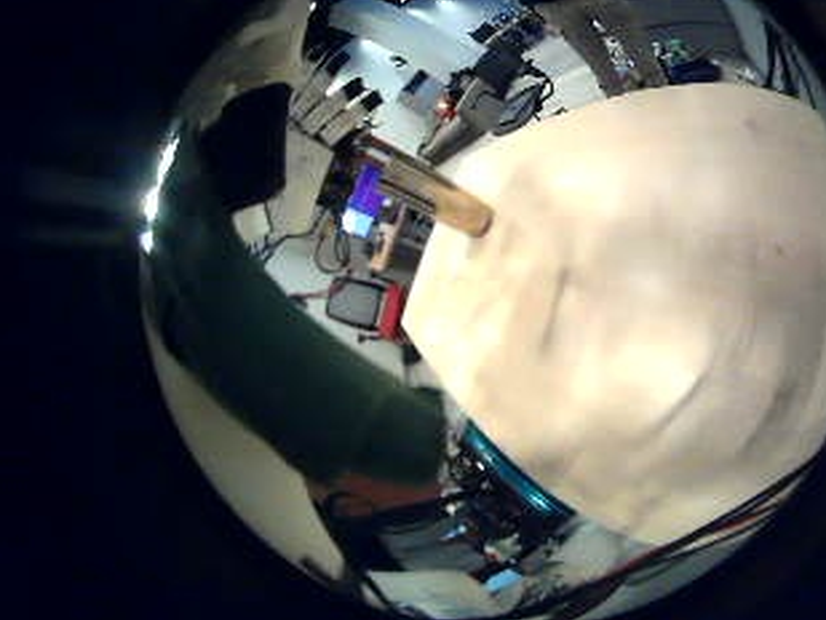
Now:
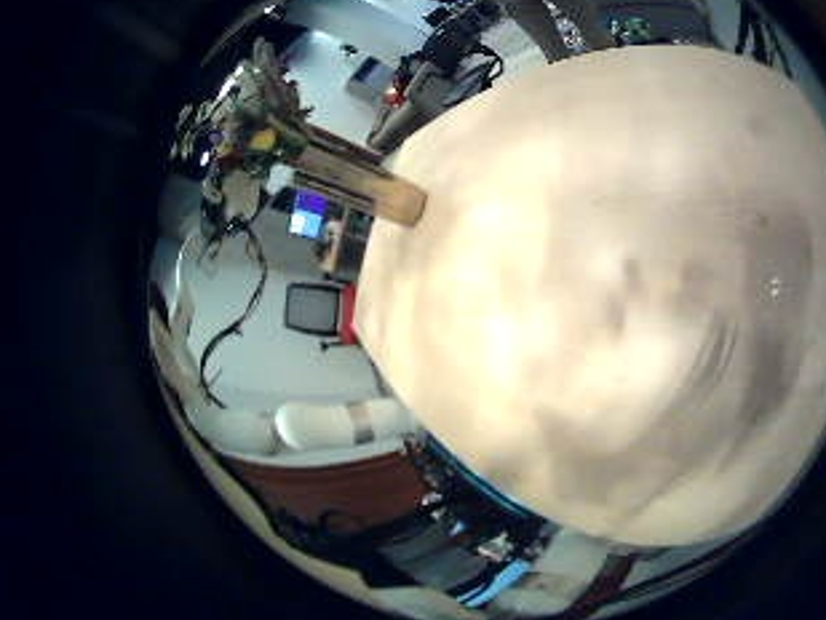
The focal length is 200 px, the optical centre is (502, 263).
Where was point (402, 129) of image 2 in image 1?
[452, 143]
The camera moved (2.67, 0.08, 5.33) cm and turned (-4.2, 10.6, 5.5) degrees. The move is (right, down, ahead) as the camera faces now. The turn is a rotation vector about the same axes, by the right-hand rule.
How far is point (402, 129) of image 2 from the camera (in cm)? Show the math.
In image 1: (452, 143)
Lens distortion: too large to triangulate
Depth by eye ≈ 252.7 cm
